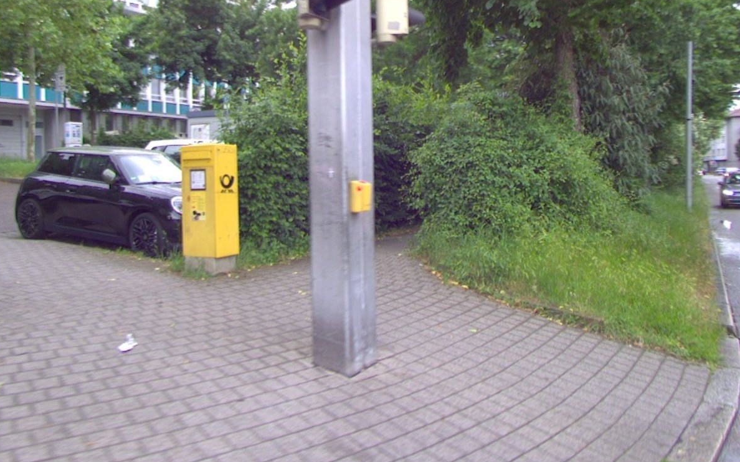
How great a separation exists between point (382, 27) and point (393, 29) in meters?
0.08

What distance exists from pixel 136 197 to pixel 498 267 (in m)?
4.77

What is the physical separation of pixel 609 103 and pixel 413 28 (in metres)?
8.26

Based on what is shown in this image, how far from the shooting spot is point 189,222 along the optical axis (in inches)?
265

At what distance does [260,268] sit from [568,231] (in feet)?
12.3

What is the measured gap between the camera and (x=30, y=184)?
9.14 meters

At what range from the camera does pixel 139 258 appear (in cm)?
741

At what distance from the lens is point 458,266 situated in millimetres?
7026

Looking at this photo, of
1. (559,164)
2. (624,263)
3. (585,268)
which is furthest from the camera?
(559,164)

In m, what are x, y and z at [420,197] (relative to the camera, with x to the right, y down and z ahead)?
(0.64, -0.42, 8.11)

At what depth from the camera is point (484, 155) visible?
25.8 feet

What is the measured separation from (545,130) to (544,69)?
362cm

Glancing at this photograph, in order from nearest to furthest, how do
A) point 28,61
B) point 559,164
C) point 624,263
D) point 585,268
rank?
point 585,268
point 624,263
point 559,164
point 28,61

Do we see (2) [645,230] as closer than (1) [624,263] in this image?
No

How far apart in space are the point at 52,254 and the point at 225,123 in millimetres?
2657

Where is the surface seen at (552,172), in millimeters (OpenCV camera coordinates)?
(2229, -696, 7730)

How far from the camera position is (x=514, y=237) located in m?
7.23

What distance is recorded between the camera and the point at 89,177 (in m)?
8.88

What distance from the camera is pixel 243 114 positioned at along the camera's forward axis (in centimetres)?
742

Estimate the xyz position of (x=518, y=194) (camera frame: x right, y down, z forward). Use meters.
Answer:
(1.80, -0.44, 7.67)

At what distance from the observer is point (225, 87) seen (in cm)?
767

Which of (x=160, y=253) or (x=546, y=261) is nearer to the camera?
(x=546, y=261)

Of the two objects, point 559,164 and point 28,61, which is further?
point 28,61
